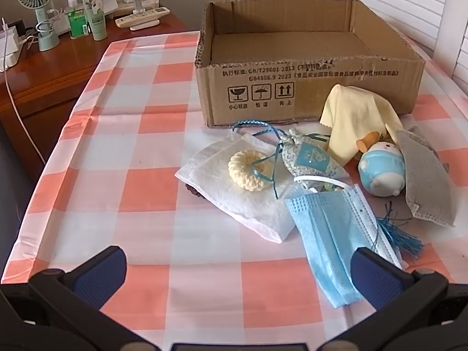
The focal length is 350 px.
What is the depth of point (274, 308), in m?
0.232
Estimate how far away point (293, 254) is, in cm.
26.5
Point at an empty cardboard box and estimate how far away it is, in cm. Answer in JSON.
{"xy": [308, 75], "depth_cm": 34.1}
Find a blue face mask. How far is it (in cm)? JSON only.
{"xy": [331, 232], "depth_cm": 23.5}
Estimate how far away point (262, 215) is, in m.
0.277
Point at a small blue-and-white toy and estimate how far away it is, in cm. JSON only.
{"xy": [382, 172], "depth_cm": 27.9}
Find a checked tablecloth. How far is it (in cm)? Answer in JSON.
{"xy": [151, 191], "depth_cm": 32.1}
